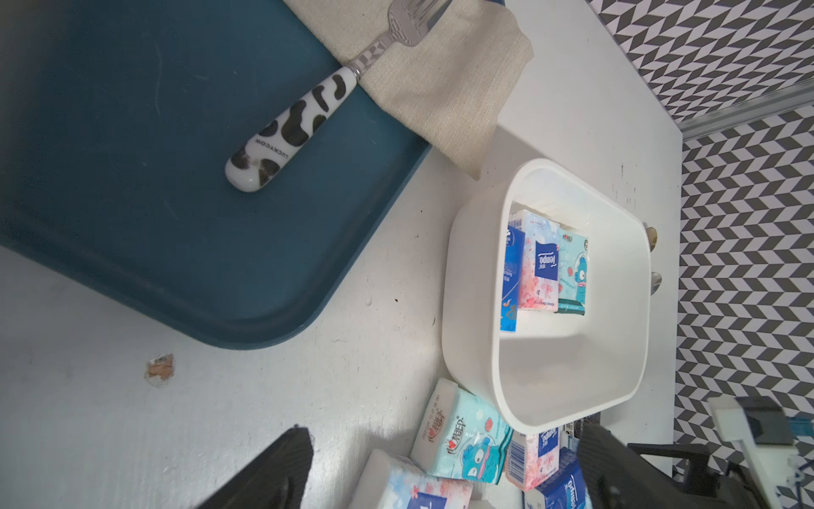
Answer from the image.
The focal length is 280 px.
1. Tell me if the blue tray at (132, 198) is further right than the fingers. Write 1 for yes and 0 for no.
0
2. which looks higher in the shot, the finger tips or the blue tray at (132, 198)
The blue tray at (132, 198) is higher in the shot.
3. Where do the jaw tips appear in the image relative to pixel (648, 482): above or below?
The jaw tips appear above pixel (648, 482) in the image.
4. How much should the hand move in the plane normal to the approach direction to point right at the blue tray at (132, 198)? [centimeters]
The alignment correction needed for the blue tray at (132, 198) in the gripper's frame is 11.8 cm left and 6.0 cm up.
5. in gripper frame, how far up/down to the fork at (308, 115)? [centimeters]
The gripper's vertical error to the fork at (308, 115), expressed in its own frame, is 8.8 cm up.
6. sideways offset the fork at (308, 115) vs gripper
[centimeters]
It's 5.8 cm left.
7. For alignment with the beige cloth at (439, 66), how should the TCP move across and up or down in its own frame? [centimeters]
It's 1.0 cm right and 11.5 cm up in the gripper's frame.
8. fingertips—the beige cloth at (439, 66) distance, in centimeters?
It measures 20.1 cm.
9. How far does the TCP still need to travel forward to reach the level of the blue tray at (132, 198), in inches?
2.0 in along the approach axis.
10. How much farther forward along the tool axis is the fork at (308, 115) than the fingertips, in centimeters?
Estimated 9.6 cm.
